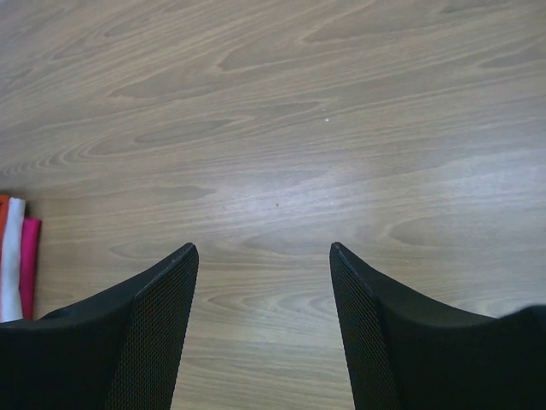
The vector from the surface at <502, 148> to the surface at <20, 17> has a length of 0.753 m.
The camera sees the surface at <502, 148> at a depth of 0.281 m.
Comparing the surface at <104, 121> and the surface at <403, 340>, the smaller distance from the camera belongs to the surface at <403, 340>.
Relative to the camera, the surface at <252, 177> sits at a depth of 0.379 m.
Relative to the camera, the surface at <20, 17> sits at a depth of 0.576 m.
